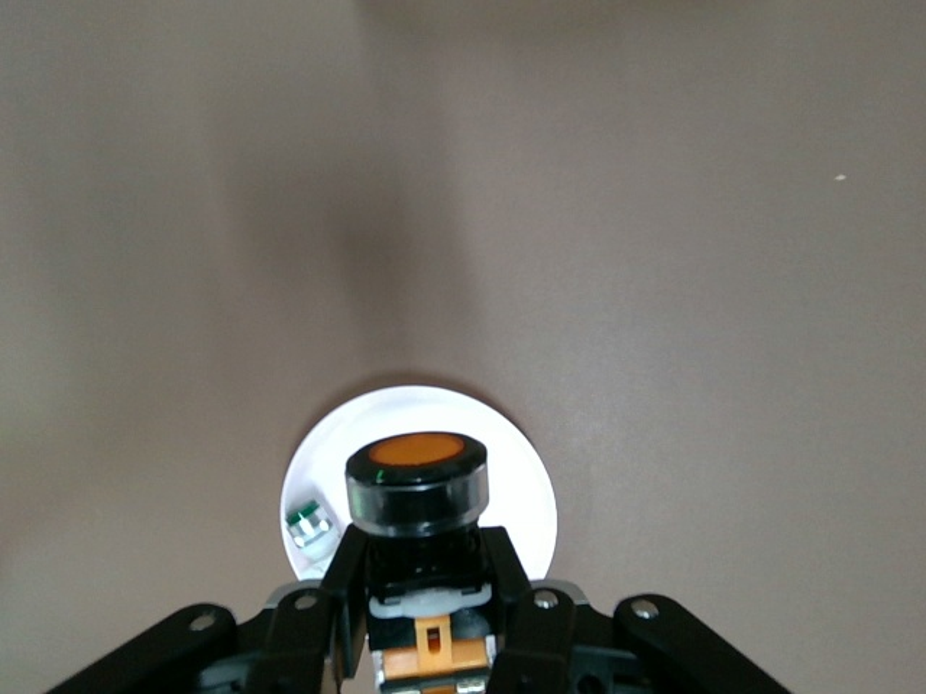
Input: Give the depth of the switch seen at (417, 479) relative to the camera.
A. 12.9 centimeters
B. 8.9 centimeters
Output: A
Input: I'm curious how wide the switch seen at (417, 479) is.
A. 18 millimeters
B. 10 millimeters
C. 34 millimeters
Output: C
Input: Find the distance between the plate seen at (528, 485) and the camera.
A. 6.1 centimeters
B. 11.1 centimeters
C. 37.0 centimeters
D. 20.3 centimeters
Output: C
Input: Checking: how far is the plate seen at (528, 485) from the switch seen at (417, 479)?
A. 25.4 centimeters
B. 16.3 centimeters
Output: A
